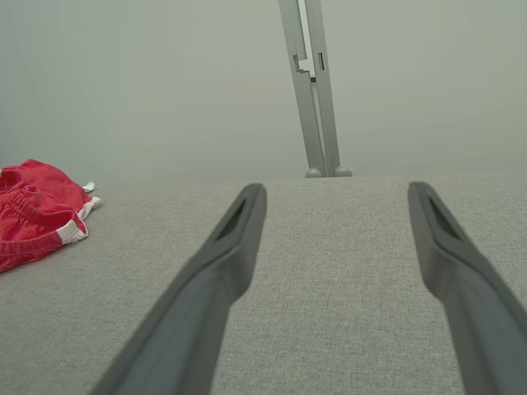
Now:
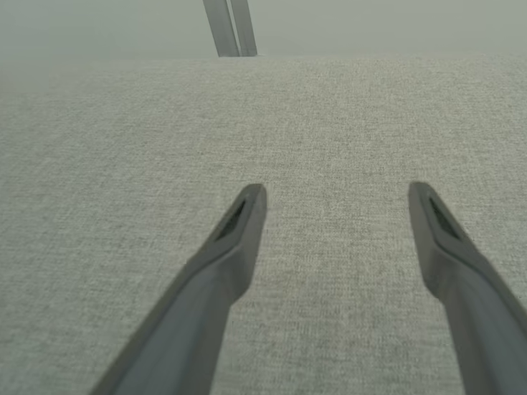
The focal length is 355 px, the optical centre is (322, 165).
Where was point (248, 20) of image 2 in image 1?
[334, 142]
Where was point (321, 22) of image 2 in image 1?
[393, 142]
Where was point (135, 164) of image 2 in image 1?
[314, 257]
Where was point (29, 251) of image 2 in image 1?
[271, 309]
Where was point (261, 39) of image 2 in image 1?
[344, 155]
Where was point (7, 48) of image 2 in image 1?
[146, 164]
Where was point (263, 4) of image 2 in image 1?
[347, 130]
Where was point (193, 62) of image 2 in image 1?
[318, 184]
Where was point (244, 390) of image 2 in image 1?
[422, 382]
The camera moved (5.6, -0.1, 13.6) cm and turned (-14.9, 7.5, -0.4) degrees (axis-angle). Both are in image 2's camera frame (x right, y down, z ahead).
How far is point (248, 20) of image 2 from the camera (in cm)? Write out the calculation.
Match in image 1: (334, 142)
Lens distortion: small
Without the rotation = (334, 142) rotated by (14.9, -7.5, 0.4) degrees = (287, 45)
Parallax in x = 287 - 248 = 39 px
Pixels from centre = 287 - 322 = -35 px
Depth = (focal length * move right - pixels from centre * move ahead) / parallax = (355 * 5.6 - (-35) * 13.6) / 39 = (1988 - (-476)) / 39 = 2464 / 39 = 63.2 cm
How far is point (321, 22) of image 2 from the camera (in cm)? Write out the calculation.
Match in image 1: (393, 142)
Lens distortion: small
Without the rotation = (393, 142) rotated by (14.9, -7.5, 0.4) degrees = (348, 47)
Parallax in x = 348 - 321 = 27 px
Pixels from centre = 348 - 322 = 26 px
Depth = (focal length * move right - pixels from centre * move ahead) / parallax = (355 * 5.6 - 26 * 13.6) / 27 = (1988 - 353.6) / 27 = 1634.4 / 27 = 60.5 cm
